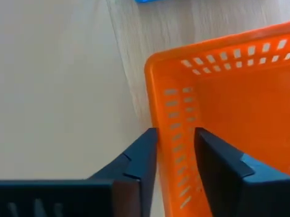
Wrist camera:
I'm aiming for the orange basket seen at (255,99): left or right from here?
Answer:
Should be right.
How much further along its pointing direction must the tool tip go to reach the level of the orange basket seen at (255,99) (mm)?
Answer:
About 67 mm along the axis.
